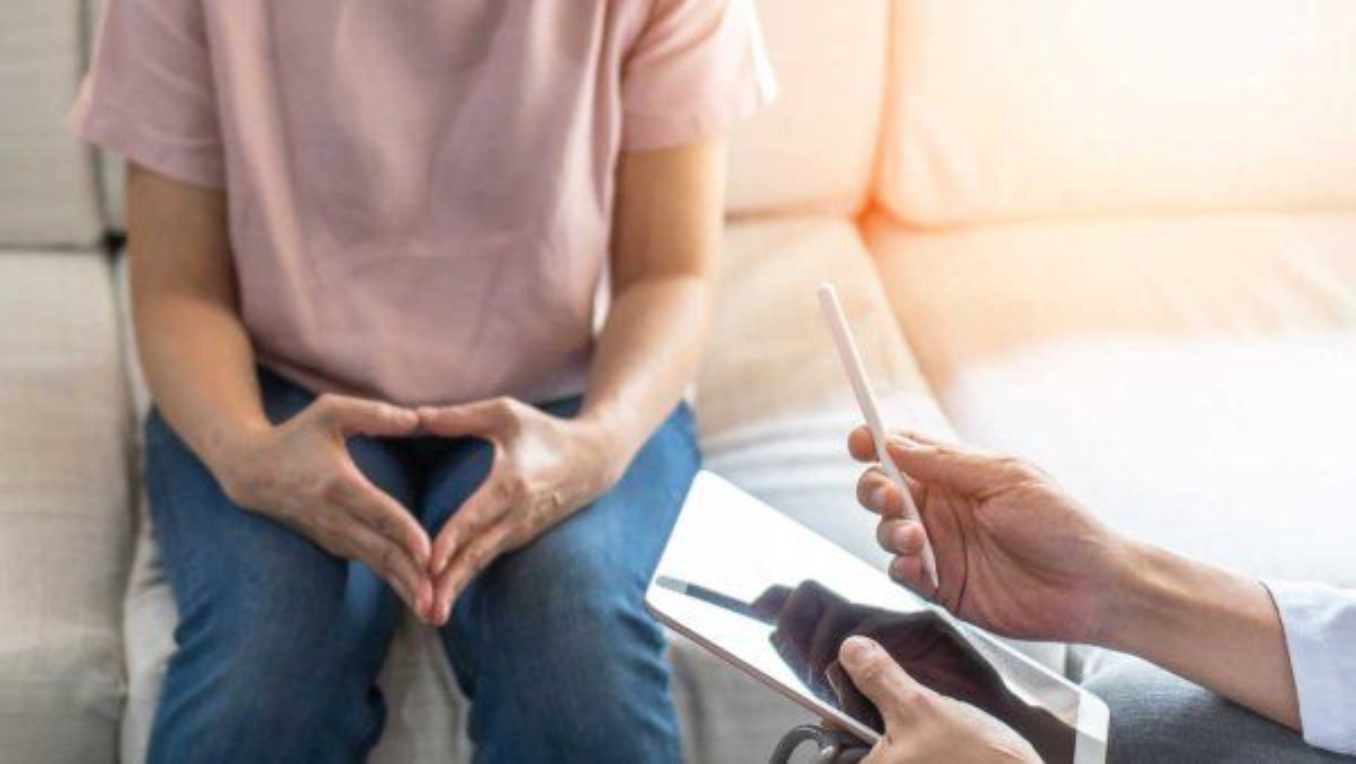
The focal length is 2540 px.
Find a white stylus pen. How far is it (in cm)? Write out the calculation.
Position in the image: (871, 412)
Edges: (823, 283), (936, 586)
Apparent span = √((936 - 823)² + (586 - 283)²) = 323 px
Real span ≈ 16.0 cm
Distance from the camera = focal length × real span / apparent span = 2540 × 16.0 / 323 = 125.8 cm
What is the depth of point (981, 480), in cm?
136.8
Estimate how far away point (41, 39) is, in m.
1.745
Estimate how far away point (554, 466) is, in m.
1.414
